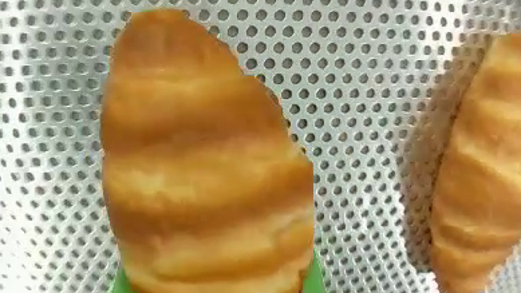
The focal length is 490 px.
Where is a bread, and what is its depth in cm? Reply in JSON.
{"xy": [209, 178], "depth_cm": 10.4}
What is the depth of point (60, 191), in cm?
21.8
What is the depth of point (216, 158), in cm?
10.5
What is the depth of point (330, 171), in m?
0.228
